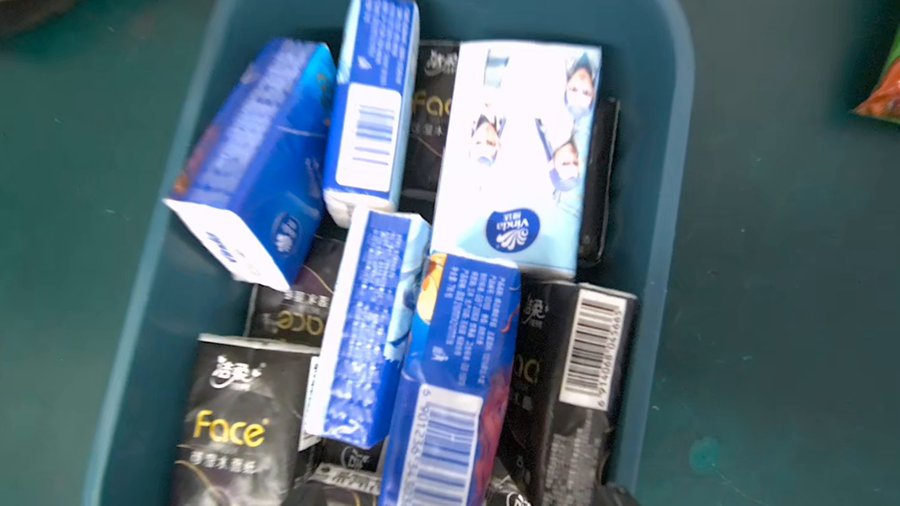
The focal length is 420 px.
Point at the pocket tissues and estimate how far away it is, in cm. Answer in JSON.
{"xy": [517, 151], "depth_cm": 14.8}
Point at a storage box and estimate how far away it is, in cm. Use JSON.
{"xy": [675, 169], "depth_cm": 12.9}
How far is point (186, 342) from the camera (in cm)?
15.4
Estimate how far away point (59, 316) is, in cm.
21.7
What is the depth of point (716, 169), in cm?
18.9
